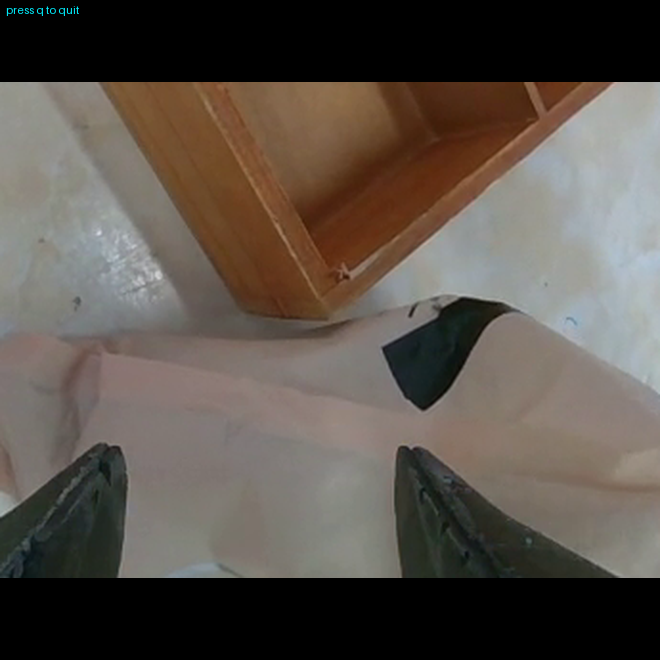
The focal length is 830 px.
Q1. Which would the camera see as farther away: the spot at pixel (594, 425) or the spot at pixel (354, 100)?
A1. The spot at pixel (354, 100)

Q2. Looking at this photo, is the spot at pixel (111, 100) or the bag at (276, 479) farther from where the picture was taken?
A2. The spot at pixel (111, 100)

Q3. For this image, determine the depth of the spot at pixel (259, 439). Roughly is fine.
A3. 181 millimeters

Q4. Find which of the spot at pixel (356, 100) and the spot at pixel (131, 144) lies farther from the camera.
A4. The spot at pixel (356, 100)

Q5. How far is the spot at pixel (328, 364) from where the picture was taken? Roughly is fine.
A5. 195 millimeters

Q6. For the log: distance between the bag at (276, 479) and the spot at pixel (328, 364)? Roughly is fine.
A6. 31 millimeters

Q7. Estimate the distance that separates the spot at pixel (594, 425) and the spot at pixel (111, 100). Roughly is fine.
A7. 145 millimeters

